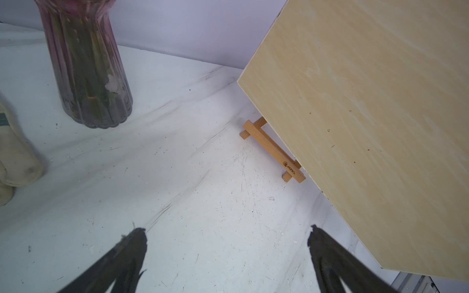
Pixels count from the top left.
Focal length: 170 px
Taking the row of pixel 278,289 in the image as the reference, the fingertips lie above it.
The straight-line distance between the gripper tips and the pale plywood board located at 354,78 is 9 inches.
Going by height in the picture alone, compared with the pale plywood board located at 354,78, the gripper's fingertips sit lower.
